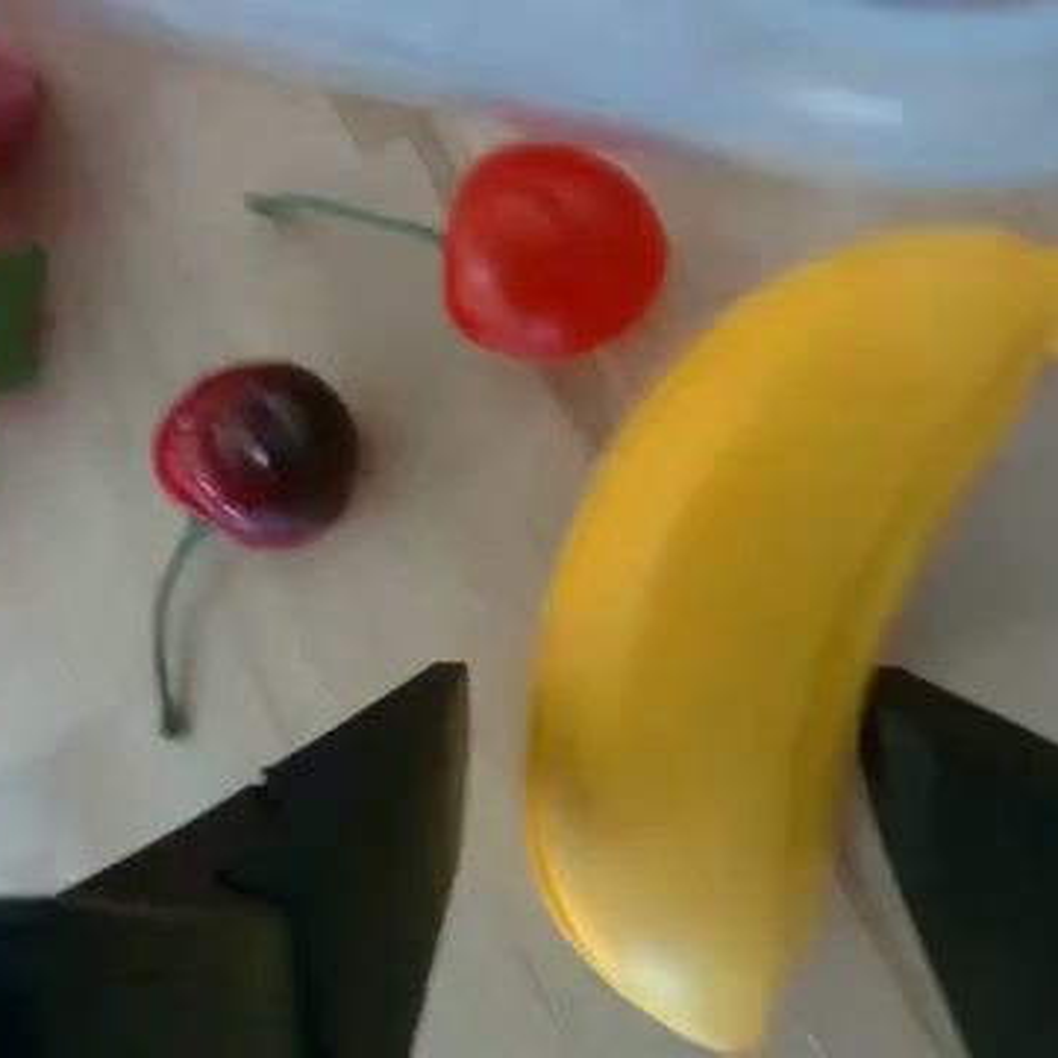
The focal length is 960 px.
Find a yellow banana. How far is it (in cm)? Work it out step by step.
Pixel: (765, 601)
Endpoints: (583, 957), (927, 235)
Size in the image = sqrt((927 - 583)**2 + (957 - 235)**2) = 800 px
Actual size ~ 8.0 cm
Depth = focal length * actual size / size in the image = 960 * 8.0 / 800 = 9.6 cm
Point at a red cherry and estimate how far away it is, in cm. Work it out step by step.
Pixel: (553, 248)
Endpoints: (445, 251), (668, 251)
Size in the image = 668 - 445 = 223 px
Actual size ~ 2.5 cm
Depth = focal length * actual size / size in the image = 960 * 2.5 / 223 = 10.8 cm
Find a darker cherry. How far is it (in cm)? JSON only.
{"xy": [257, 451], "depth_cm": 10.9}
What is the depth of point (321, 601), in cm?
12.7
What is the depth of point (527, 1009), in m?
0.13
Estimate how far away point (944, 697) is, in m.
0.09
